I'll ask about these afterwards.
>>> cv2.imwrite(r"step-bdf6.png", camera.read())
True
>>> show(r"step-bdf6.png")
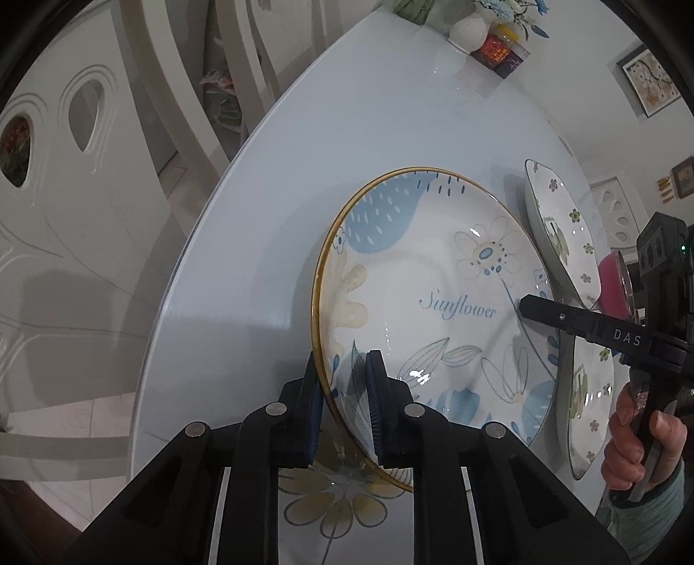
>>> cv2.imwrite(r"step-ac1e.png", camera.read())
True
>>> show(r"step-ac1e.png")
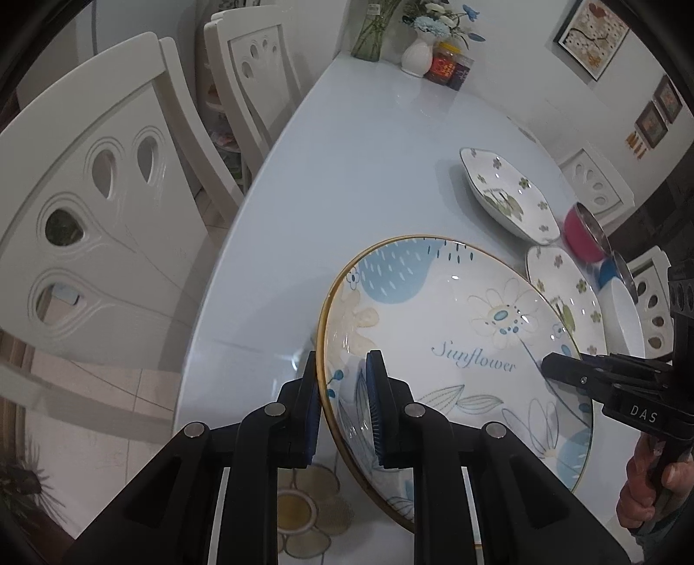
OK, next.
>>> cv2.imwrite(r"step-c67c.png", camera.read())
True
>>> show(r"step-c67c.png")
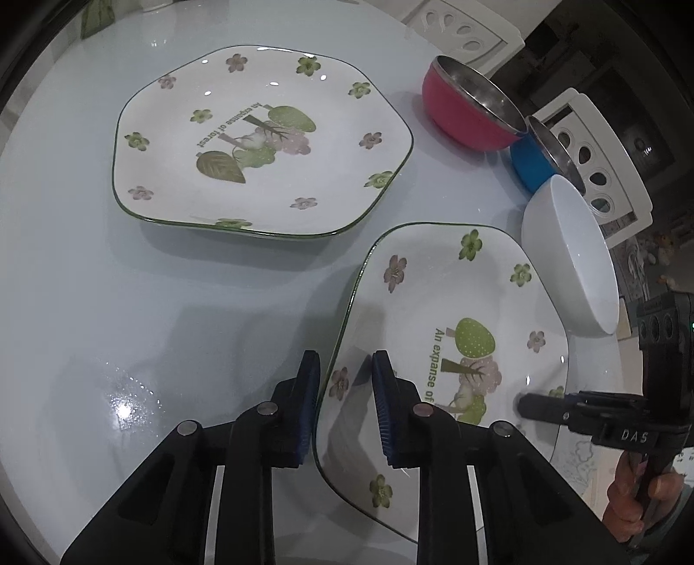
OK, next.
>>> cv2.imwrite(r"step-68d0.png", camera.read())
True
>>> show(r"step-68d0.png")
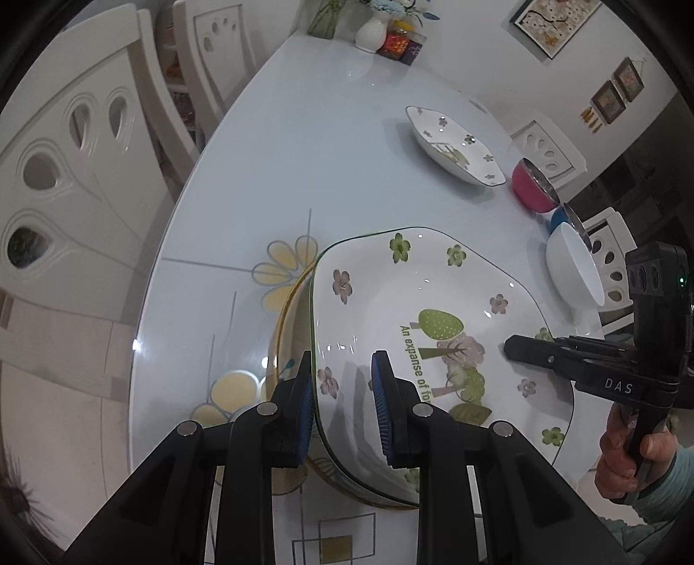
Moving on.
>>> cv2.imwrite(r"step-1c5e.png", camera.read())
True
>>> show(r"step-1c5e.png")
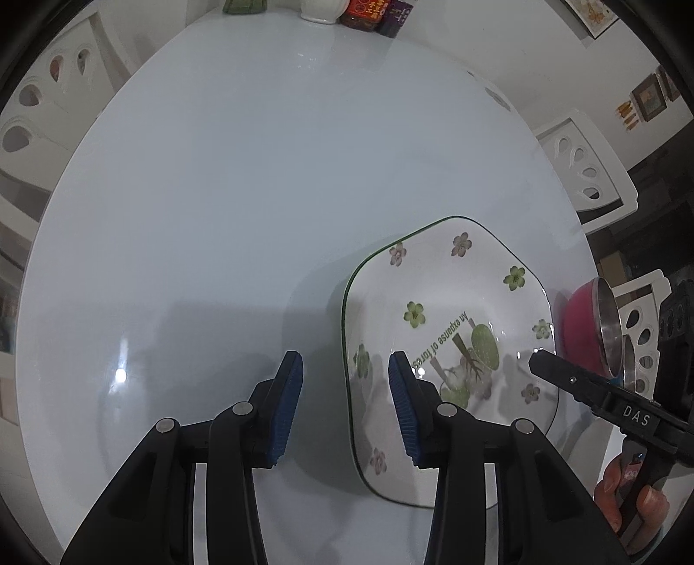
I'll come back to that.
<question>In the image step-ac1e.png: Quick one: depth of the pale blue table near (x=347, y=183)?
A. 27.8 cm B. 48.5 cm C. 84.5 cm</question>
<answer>A.</answer>
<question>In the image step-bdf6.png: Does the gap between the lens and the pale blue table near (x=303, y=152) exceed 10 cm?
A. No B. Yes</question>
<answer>B.</answer>
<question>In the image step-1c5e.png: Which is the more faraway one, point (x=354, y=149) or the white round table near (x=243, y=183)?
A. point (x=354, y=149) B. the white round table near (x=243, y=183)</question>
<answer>A.</answer>
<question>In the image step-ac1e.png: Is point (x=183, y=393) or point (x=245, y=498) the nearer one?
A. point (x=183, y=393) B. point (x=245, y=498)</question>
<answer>B.</answer>
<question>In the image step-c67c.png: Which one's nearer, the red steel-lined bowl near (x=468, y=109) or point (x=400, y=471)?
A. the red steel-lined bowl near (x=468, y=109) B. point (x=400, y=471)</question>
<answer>B.</answer>
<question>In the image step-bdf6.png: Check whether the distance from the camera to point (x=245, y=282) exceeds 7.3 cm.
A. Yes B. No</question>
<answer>A.</answer>
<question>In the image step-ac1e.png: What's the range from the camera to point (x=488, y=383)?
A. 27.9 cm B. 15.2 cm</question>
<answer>B.</answer>
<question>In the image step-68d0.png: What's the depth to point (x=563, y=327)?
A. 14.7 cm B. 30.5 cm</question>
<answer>B.</answer>
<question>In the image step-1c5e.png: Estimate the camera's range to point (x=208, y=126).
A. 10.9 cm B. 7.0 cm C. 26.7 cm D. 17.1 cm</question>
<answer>D.</answer>
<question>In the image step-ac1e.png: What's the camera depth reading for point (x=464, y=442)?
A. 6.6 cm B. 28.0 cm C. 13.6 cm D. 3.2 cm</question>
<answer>A.</answer>
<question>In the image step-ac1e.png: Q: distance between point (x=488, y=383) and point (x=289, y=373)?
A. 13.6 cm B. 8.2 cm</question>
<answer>A.</answer>
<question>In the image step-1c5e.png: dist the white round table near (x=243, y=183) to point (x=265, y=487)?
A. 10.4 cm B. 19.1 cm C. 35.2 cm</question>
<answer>B.</answer>
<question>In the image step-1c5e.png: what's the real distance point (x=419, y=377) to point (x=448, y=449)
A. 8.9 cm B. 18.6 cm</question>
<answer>A.</answer>
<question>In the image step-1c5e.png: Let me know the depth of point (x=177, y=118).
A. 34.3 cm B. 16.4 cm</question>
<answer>B.</answer>
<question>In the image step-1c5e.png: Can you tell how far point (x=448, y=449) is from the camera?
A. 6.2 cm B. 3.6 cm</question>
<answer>A.</answer>
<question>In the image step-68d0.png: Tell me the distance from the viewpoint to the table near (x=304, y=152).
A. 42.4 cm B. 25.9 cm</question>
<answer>B.</answer>
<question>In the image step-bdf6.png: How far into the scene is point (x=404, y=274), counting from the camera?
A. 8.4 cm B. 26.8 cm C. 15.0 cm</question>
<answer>C.</answer>
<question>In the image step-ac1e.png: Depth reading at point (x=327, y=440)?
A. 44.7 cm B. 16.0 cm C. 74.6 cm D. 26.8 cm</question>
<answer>B.</answer>
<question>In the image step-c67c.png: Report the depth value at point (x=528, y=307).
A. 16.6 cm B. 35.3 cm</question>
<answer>A.</answer>
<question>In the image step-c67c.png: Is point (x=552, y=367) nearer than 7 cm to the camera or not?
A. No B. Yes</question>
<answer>A.</answer>
